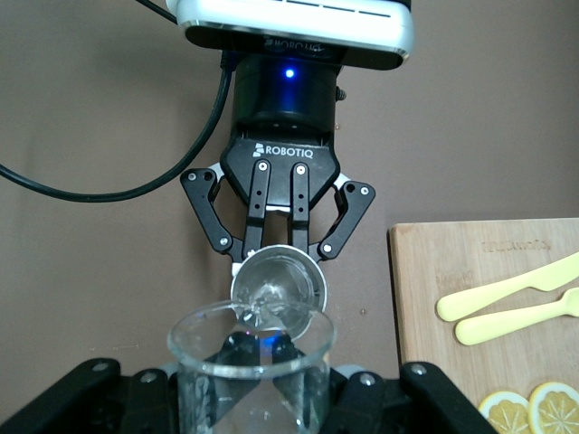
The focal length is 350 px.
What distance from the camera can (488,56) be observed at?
0.404 metres

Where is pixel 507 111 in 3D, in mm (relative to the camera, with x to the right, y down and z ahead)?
(241, -120, 388)

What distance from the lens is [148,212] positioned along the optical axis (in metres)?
0.349

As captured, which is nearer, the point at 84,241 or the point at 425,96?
the point at 84,241

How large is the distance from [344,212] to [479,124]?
253 millimetres

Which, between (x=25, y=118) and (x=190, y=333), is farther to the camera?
(x=25, y=118)

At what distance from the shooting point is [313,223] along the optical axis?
351 mm

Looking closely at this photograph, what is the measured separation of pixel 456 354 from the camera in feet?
1.014

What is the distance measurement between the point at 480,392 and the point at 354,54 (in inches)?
11.70

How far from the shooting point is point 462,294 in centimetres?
31.5

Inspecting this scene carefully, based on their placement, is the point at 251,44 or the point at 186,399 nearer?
the point at 186,399

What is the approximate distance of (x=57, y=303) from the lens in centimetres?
32.6

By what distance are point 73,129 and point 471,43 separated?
0.458 meters

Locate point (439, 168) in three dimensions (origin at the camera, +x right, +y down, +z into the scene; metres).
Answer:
(0.156, -0.053, 0.369)

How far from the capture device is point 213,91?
38.2 centimetres

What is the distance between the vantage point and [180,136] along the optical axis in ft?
1.211

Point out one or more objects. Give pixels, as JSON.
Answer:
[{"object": "tilted glass", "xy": [251, 380]}]

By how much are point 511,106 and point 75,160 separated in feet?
1.563
